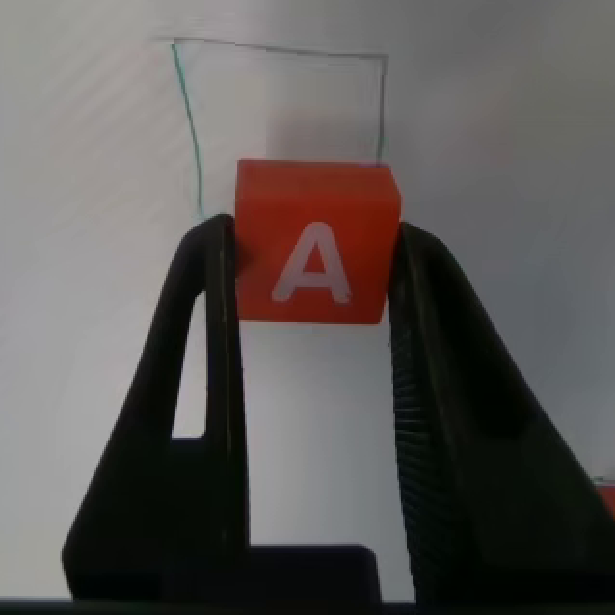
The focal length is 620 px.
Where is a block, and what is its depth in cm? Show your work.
Pixel: (313, 211)
Edges: (314, 320), (319, 162)
Size in the image = √((319 − 314)² + (320 − 162)²) = 158 px
Real size ≈ 3.3 cm
Distance from the camera = focal length × real size ÷ size in the image = 620 × 3.3 ÷ 158 = 12.9 cm
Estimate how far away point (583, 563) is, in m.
0.07
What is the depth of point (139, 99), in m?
0.15
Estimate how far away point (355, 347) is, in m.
0.18
